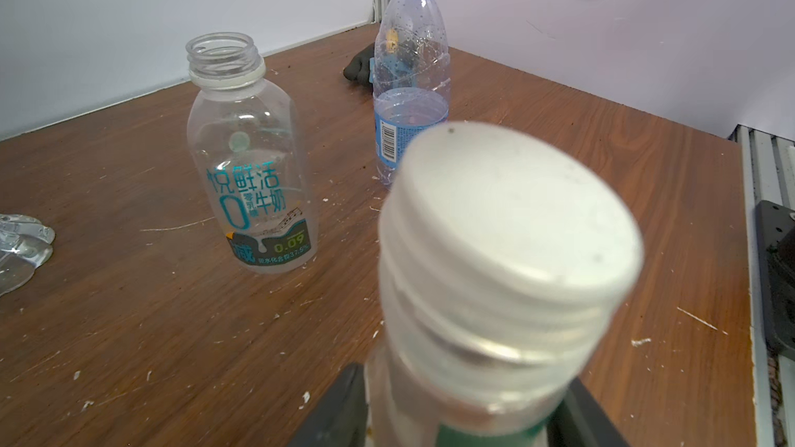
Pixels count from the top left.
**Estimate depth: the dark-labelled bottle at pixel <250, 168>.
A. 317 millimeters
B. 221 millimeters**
B.

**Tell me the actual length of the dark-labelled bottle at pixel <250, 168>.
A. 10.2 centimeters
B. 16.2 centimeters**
B.

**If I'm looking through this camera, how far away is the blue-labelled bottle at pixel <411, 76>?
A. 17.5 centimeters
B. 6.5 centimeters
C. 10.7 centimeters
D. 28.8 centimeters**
D.

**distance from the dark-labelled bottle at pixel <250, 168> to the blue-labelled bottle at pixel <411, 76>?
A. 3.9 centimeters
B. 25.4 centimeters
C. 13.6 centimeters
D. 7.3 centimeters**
C.

